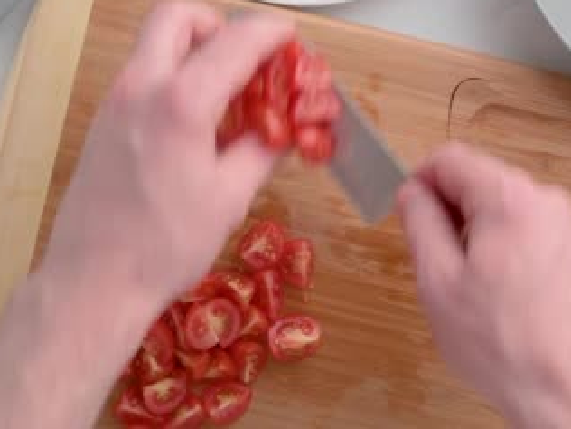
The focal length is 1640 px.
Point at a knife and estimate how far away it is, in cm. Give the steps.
Pixel: (365, 163)
Endpoints: (336, 85), (383, 218)
Size in pixels = √((383 - 336)² + (218 - 85)²) = 141 px
Physical size ≈ 8.3 cm
Depth = focal length × physical size / size in pixels = 1640 × 8.3 / 141 = 96.5 cm
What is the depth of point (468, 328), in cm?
91.8
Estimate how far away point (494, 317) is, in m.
0.907
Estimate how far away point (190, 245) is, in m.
0.895
